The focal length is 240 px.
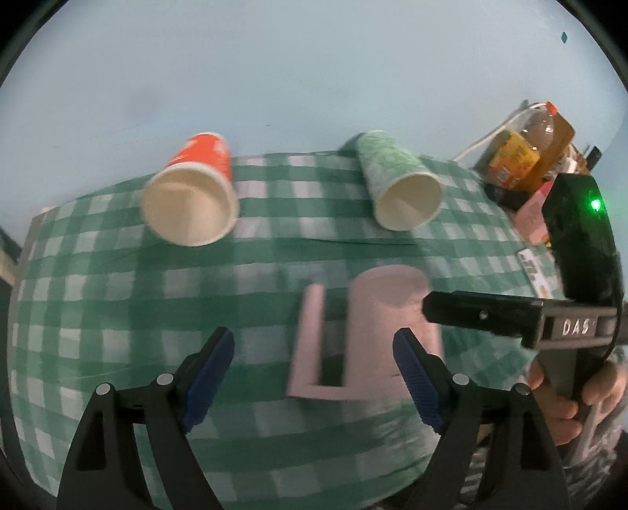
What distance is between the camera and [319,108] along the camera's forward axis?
0.264m

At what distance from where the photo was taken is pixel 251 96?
8.80 inches

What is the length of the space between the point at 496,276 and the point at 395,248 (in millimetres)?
185

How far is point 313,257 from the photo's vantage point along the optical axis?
23.9cm

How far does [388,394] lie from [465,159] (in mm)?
506

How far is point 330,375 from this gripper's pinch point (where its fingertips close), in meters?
0.081

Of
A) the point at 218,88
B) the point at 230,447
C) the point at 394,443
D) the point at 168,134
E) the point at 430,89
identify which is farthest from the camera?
the point at 430,89

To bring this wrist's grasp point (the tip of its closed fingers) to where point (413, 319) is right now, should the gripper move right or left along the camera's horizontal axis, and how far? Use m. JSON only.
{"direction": "right", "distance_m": 0.068}

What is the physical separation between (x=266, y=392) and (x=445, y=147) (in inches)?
19.13

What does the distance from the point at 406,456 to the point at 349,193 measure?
0.303 m

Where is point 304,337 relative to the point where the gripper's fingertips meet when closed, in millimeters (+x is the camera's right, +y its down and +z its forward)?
(-6, 24, 59)

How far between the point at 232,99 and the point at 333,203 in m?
0.177

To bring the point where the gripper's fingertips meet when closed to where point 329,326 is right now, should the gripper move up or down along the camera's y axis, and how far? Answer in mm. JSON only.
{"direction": "down", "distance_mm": 20}

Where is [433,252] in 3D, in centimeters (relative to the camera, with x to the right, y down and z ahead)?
(15.4, -1.4, 27.7)

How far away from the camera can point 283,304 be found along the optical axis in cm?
20.9

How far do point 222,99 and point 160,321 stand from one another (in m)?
0.243

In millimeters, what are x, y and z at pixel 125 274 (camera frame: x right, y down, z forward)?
(-185, 10, 186)

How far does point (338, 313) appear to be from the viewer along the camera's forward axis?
0.214 meters

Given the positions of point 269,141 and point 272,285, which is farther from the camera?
point 269,141

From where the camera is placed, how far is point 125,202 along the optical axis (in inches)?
8.91

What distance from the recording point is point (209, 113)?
224 mm

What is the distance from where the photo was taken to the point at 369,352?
148mm

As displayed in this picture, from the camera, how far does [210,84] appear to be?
192 millimetres

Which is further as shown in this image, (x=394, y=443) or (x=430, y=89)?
(x=430, y=89)

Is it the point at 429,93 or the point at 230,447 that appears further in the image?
the point at 429,93

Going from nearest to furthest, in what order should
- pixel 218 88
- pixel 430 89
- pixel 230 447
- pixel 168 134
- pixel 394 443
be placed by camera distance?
pixel 230 447 → pixel 394 443 → pixel 218 88 → pixel 168 134 → pixel 430 89

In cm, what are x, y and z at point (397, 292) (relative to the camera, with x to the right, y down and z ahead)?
(5.9, 1.9, 15.9)
